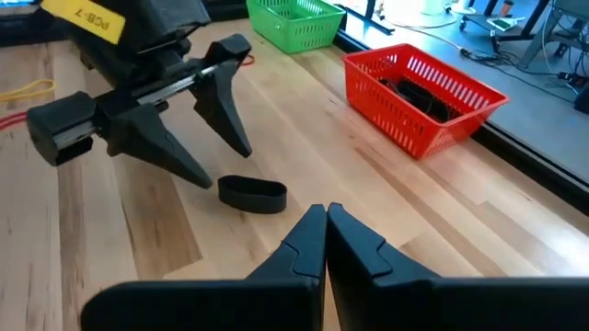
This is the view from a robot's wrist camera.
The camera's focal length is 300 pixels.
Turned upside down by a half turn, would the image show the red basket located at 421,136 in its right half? no
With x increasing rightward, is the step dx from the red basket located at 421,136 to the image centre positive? no
